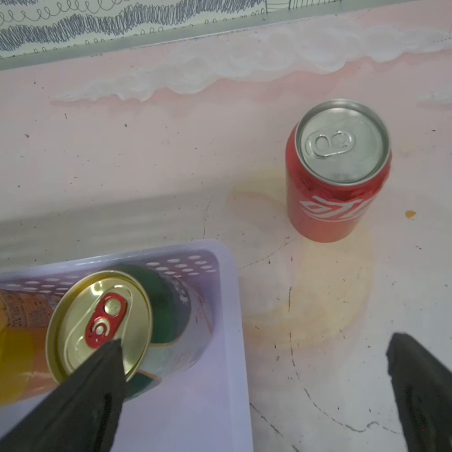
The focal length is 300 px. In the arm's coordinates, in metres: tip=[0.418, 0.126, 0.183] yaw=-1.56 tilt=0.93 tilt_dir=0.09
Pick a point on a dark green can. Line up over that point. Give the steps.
Dark green can: at (89, 314)
Where the gripper would land: (277, 348)
Error right in the image ≈ -0.091 m
Error up in the image ≈ 0.014 m
Image right, in the arm's axes = (cos(yaw), sin(yaw)) = (cos(-1.56), sin(-1.56)) = (0.011, -1.000)
Image up, in the arm's axes = (-sin(yaw), cos(yaw)) = (1.000, 0.011)
Move = error right · image right + error up · image up = -0.091 · (0.011, -1.000) + 0.014 · (1.000, 0.011) = (0.013, 0.091) m
New position = tip + move = (0.418, 0.126) + (0.013, 0.091) = (0.431, 0.217) m
Length of the move = √(0.013² + 0.091²) = 0.092 m
Lined up before moving (within 0.02 m)? 0.092 ≥ 0.02, so no
